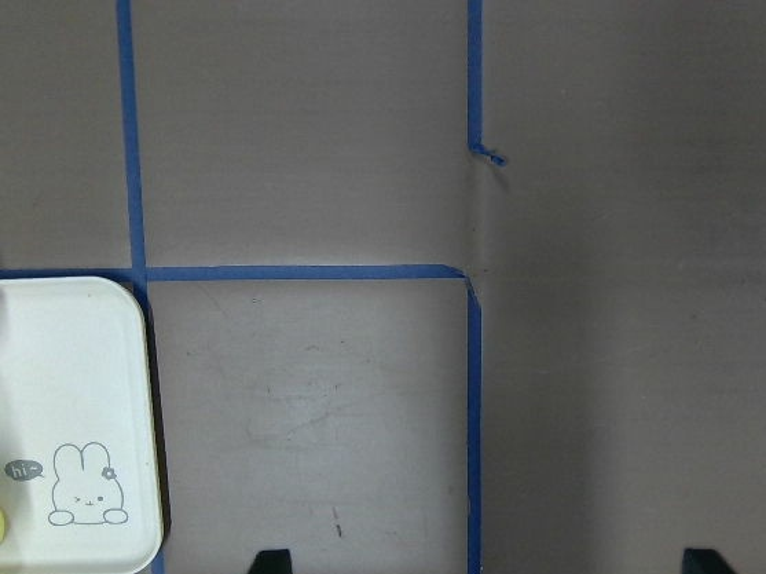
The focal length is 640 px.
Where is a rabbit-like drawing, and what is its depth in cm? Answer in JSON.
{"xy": [87, 492], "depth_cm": 47.6}
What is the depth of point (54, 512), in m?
0.478
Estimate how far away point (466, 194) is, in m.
0.451
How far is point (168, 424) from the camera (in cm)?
47.2
